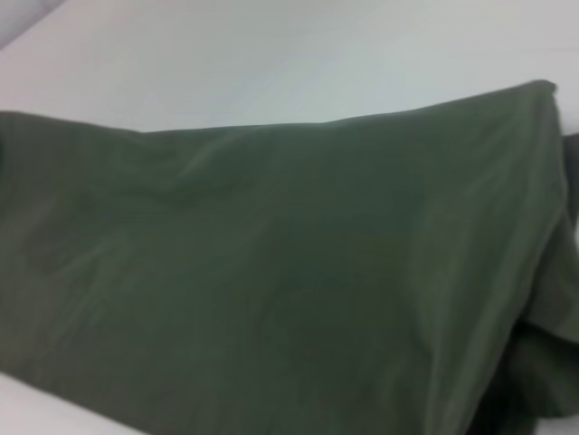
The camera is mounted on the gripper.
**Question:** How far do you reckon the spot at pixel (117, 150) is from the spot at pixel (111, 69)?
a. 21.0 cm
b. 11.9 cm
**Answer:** a.

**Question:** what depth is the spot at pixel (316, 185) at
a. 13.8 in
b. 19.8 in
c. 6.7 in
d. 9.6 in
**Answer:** a.

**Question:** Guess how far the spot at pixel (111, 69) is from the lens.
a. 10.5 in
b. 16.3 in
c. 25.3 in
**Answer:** c.

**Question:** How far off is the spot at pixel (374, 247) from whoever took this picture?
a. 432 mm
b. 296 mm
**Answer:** b.

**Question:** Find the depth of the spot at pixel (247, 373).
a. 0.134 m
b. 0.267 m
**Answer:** b.

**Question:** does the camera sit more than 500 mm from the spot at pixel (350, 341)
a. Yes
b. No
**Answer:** b.

